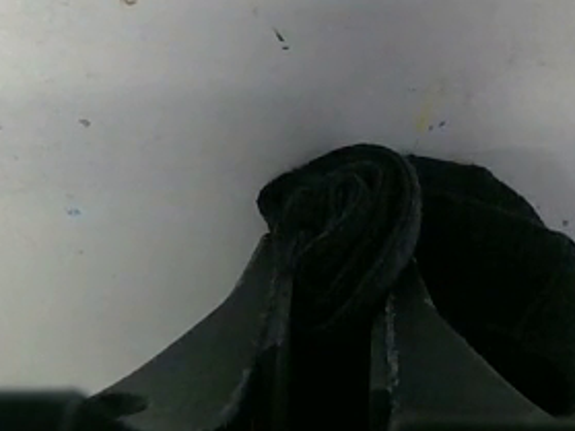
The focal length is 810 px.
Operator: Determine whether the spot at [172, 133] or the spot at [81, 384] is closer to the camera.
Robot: the spot at [172, 133]
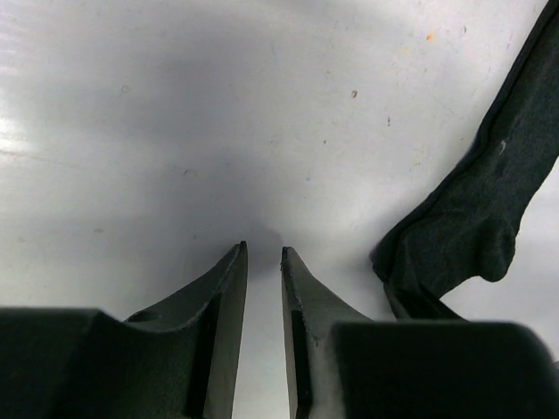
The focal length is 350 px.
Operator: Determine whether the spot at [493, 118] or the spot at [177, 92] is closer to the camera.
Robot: the spot at [177, 92]
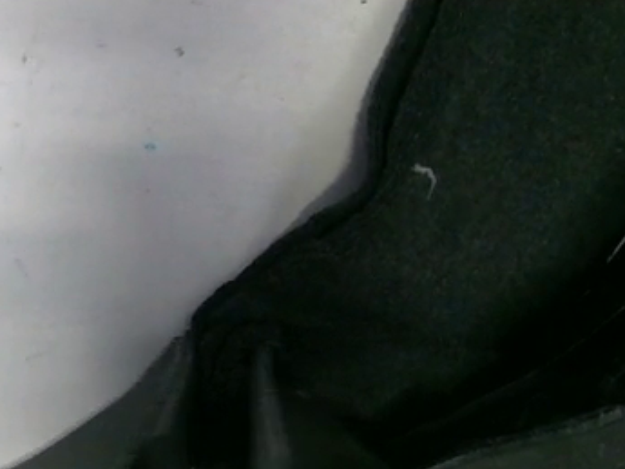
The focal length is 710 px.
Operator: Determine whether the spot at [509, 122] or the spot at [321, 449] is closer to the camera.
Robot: the spot at [321, 449]
